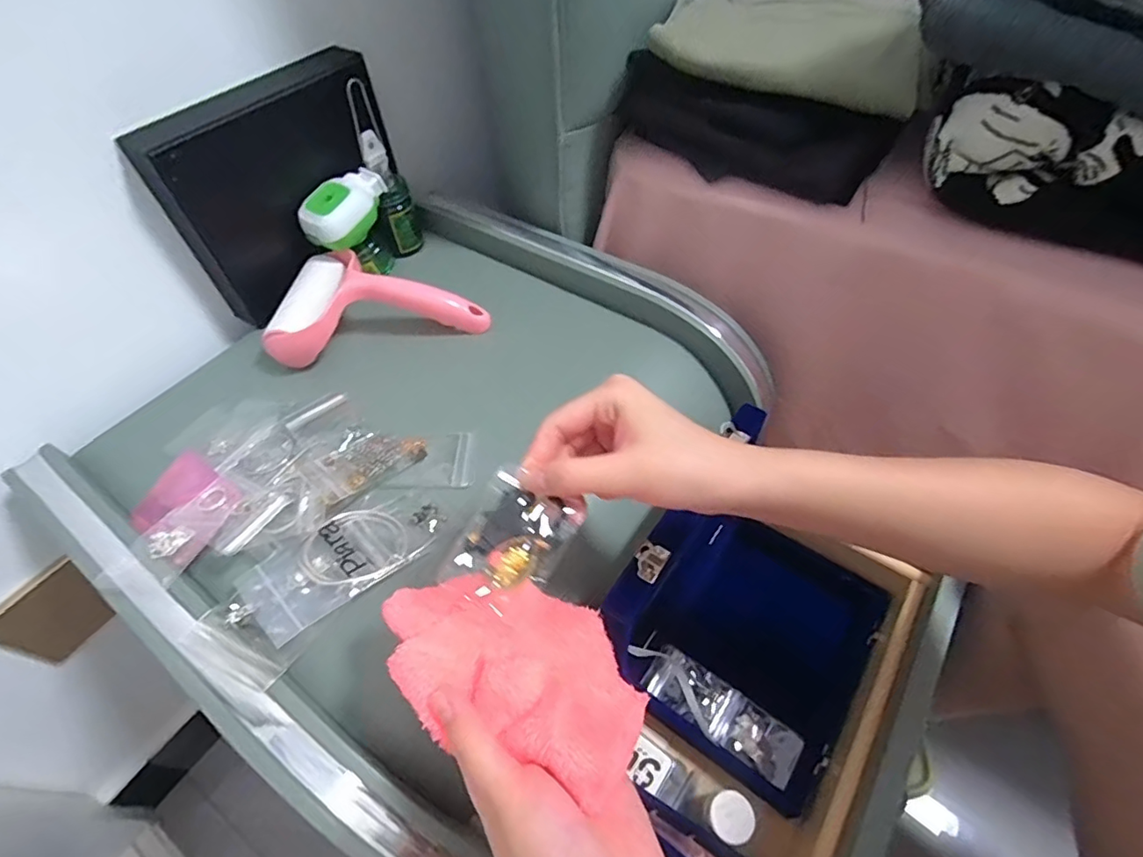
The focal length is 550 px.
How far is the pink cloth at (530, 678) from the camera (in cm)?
26.7
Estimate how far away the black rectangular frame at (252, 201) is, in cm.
48.2
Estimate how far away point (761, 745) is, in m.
0.44
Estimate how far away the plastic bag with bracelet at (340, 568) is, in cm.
35.2
